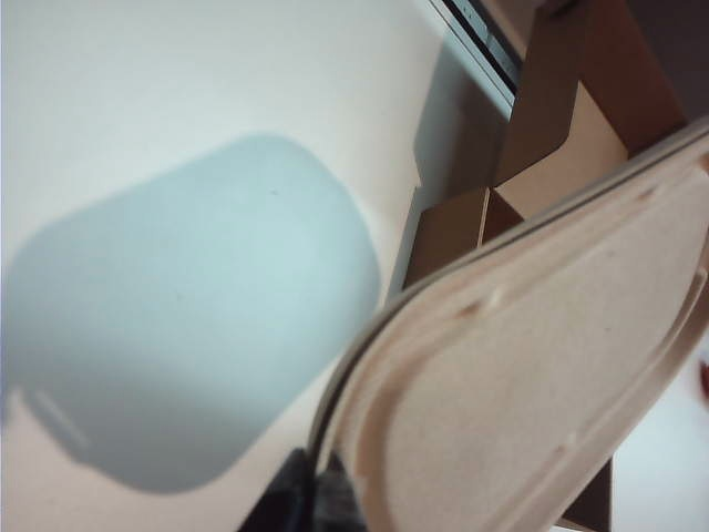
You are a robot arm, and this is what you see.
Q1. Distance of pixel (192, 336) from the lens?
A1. 25.1cm

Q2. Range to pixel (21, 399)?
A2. 20.0cm

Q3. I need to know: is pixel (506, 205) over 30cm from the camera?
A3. Yes

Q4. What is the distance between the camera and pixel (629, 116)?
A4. 51.5cm

